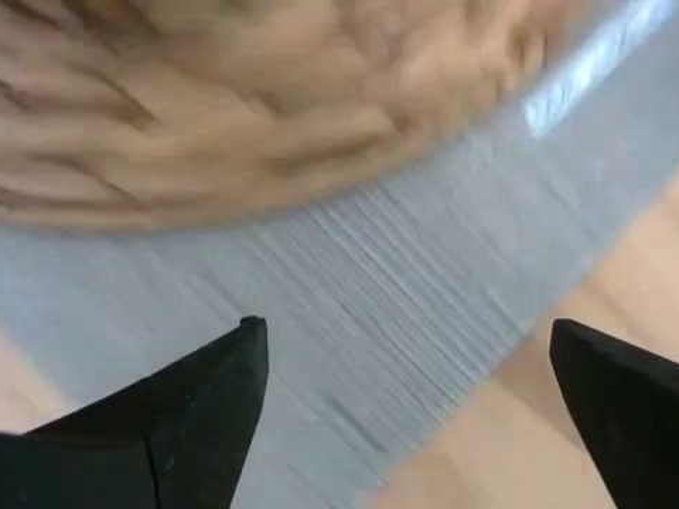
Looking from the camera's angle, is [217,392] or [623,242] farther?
[623,242]

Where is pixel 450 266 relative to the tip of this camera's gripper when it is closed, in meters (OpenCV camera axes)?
(0.016, -0.015, 0.035)

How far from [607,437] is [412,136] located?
0.09 metres

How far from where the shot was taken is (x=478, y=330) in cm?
14.3

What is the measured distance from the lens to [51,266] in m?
0.14

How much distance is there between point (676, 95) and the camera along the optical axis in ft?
0.48

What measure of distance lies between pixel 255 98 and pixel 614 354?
10.7cm

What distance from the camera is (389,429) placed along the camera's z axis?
0.14 meters

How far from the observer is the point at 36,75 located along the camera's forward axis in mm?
125

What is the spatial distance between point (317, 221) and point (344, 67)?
0.04 m

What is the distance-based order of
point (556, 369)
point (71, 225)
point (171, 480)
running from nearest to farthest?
1. point (171, 480)
2. point (556, 369)
3. point (71, 225)

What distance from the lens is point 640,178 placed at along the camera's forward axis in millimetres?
145

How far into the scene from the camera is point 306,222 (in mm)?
140

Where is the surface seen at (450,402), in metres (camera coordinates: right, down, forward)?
(0.036, 0.047, 0.143)

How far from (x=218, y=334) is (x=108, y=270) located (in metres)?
0.04

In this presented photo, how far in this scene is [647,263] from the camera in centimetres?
14.6

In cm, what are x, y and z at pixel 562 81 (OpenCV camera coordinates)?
(7.3, -5.7, 14.4)

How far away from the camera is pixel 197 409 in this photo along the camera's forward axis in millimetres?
71

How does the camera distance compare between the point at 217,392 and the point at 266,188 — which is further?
the point at 266,188

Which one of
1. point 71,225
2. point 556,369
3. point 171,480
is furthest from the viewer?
point 71,225

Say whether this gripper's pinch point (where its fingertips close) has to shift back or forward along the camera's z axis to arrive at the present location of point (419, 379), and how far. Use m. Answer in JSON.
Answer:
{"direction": "forward", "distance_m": 0.034}

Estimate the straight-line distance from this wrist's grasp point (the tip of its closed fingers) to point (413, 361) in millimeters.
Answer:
37

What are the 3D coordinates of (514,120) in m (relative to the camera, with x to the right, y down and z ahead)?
(0.056, -0.043, 0.143)

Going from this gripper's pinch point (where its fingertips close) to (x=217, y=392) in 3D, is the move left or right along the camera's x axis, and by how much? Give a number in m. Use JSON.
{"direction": "left", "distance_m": 0.039}

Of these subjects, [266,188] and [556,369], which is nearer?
[556,369]

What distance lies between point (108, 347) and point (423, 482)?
0.10m

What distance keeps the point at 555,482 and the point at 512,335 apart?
2.04 inches
